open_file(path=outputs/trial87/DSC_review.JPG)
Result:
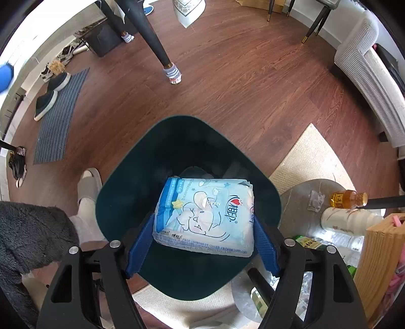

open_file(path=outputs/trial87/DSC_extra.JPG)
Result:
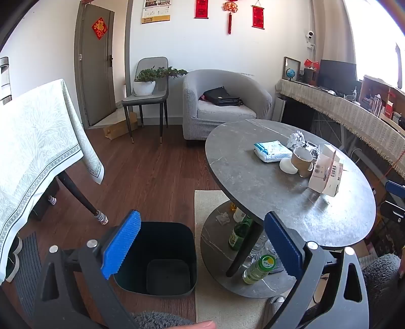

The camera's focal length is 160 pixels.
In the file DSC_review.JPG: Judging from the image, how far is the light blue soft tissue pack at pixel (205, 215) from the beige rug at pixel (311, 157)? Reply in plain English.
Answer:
The direct distance between the light blue soft tissue pack at pixel (205, 215) and the beige rug at pixel (311, 157) works out to 55.3 centimetres.
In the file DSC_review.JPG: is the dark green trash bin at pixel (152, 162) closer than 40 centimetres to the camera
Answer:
yes
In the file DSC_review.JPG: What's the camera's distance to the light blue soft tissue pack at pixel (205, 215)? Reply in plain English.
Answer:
The photo places the light blue soft tissue pack at pixel (205, 215) at a depth of 10.2 centimetres.
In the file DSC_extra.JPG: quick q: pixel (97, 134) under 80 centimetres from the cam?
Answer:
no
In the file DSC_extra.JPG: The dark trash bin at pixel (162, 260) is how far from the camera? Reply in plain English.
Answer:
Looking through the camera, the dark trash bin at pixel (162, 260) is about 56.2 centimetres away.
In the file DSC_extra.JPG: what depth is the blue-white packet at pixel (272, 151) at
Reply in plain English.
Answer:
Seen from the camera, the blue-white packet at pixel (272, 151) lies at a depth of 28.6 centimetres.
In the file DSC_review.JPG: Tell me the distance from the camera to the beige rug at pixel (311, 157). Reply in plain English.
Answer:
From the lens, the beige rug at pixel (311, 157) is about 47.1 centimetres away.
